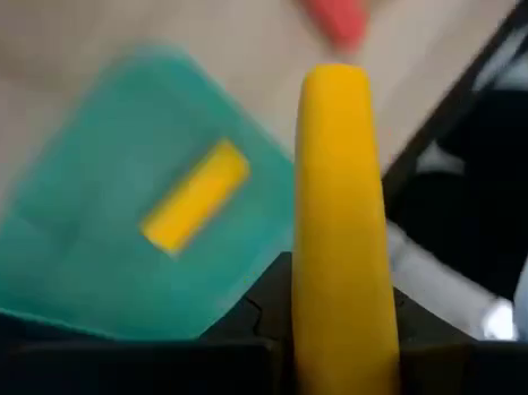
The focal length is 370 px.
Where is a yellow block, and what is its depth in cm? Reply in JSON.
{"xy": [178, 219], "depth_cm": 22.9}
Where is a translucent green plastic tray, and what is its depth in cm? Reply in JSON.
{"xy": [69, 271], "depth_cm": 22.4}
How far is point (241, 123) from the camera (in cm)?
23.8
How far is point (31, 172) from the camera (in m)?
0.190
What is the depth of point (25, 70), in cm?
17.0
